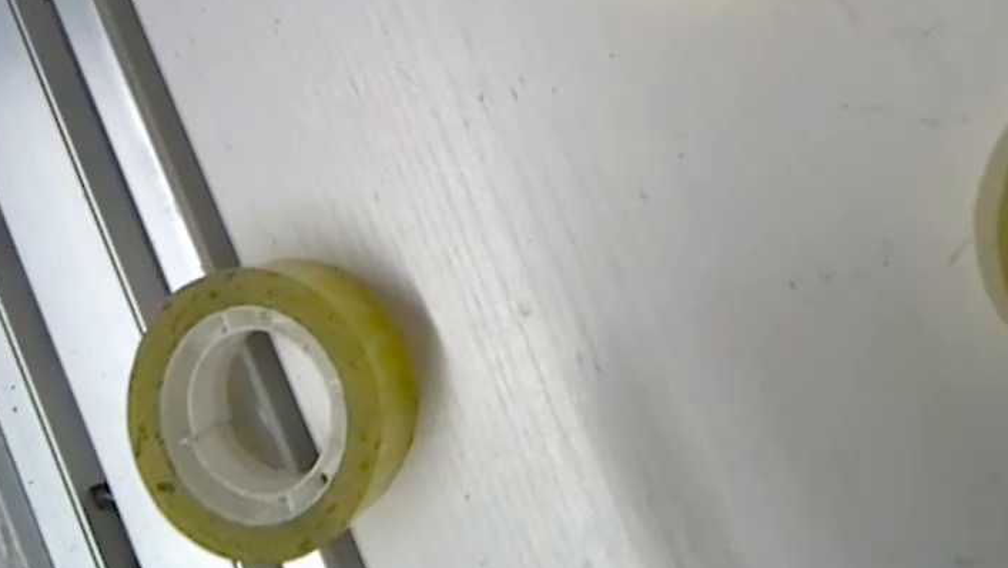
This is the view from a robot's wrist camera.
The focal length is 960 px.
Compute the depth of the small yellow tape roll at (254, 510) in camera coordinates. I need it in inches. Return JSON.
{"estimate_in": 6.6}
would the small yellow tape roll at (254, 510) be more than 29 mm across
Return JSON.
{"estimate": true}
